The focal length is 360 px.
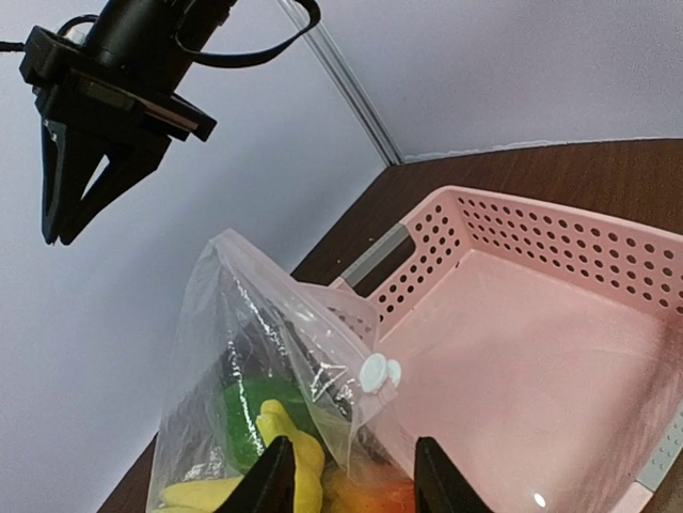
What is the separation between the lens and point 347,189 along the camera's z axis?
0.703 meters

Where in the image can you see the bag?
(267, 342)

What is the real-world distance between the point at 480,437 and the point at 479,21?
52.7cm

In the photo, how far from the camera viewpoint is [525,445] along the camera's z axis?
0.677ft

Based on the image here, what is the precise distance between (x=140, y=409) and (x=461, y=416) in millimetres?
493

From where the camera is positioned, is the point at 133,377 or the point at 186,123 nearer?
the point at 186,123

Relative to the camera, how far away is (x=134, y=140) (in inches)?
5.38

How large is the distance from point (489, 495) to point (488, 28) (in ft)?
1.827

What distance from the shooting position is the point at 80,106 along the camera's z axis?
0.105m

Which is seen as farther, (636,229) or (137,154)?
(636,229)

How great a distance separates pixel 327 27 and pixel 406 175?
34.3 centimetres

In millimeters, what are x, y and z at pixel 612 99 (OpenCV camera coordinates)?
(359, -230, 368)

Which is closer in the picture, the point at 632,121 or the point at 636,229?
the point at 636,229

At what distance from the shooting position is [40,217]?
376 millimetres

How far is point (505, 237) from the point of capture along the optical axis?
322 millimetres

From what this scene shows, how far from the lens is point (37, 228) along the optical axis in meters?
0.374

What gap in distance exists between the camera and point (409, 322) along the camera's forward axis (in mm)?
362

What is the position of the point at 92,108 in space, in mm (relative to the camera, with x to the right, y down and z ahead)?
(-105, -64, 110)
